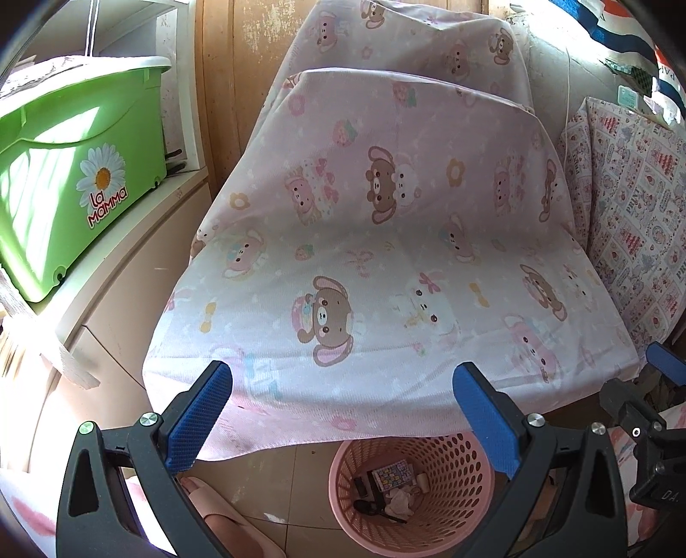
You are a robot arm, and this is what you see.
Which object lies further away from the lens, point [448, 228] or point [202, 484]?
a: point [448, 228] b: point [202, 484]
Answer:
b
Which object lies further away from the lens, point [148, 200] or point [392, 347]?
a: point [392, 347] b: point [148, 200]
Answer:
b
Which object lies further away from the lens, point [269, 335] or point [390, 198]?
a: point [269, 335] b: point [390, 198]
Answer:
b
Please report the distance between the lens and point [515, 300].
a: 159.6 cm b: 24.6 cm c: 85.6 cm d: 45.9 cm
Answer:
b
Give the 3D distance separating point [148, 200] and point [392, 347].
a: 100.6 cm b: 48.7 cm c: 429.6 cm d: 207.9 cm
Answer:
b
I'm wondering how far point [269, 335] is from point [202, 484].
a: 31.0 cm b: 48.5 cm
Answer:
b
